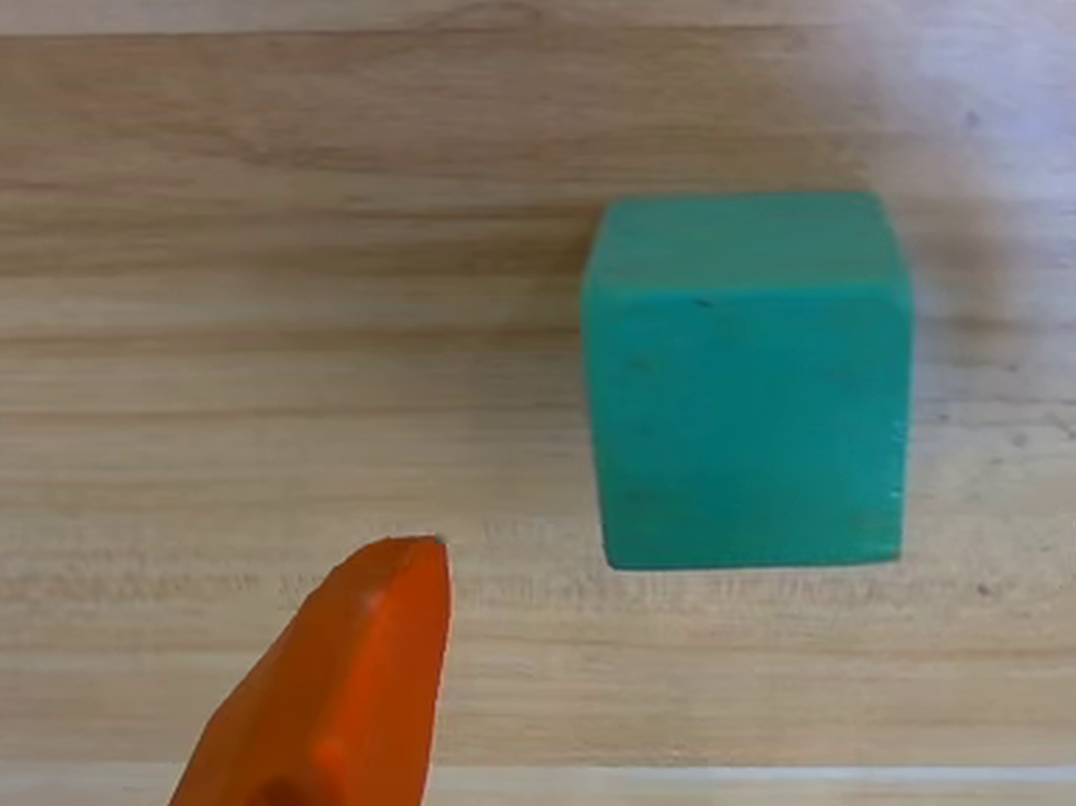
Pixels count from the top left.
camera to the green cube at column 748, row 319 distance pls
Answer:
It's 13.0 cm away.
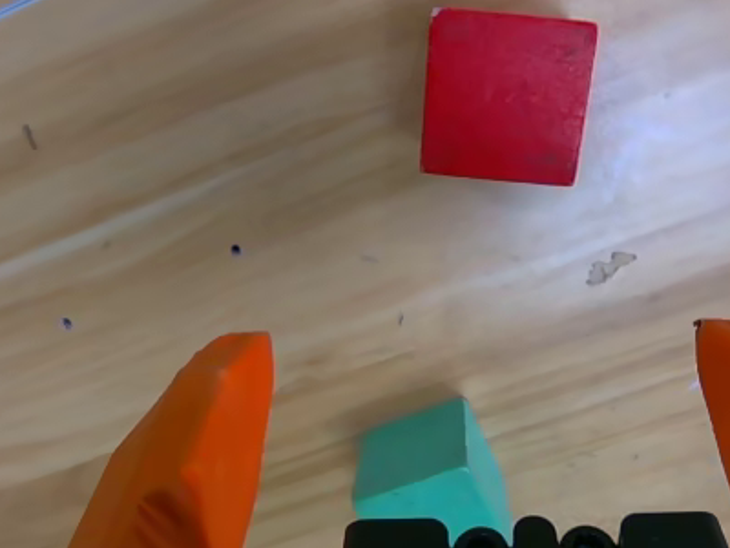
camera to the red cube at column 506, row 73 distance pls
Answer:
It's 17.3 cm away.
